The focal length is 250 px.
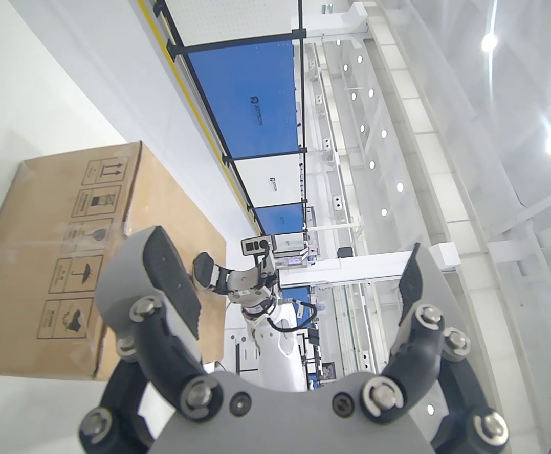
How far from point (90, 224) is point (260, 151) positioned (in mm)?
3277

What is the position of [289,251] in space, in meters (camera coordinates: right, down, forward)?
(0.377, 0.634, 6.451)

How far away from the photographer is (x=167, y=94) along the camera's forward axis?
204.2 centimetres

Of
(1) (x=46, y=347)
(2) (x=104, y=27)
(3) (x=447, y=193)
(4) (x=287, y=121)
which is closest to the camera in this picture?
(1) (x=46, y=347)

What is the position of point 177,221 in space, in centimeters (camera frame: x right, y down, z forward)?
(-13.7, -0.8, 35.2)

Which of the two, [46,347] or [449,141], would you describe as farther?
[449,141]

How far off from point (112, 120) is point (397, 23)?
846.8 cm

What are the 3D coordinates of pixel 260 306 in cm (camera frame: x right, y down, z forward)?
(-2.7, 14.6, 44.5)

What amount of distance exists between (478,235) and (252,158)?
5.452 m

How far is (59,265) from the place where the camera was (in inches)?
9.05

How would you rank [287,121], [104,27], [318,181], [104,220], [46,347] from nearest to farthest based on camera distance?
[46,347], [104,220], [104,27], [287,121], [318,181]

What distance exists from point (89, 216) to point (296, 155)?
11.006ft

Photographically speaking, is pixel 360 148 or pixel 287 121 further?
pixel 360 148

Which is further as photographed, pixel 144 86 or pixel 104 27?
pixel 144 86

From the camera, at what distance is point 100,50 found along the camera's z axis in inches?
51.46

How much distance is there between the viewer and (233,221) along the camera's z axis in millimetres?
3691

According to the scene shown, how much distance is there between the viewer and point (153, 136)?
179.3cm

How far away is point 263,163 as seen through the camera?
3.550 m

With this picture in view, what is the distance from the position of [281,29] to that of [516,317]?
6.421 m

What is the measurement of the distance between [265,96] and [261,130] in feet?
1.552

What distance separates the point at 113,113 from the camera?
139.7 cm

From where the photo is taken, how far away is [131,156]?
27.7 cm

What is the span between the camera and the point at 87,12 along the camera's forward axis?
3.991ft
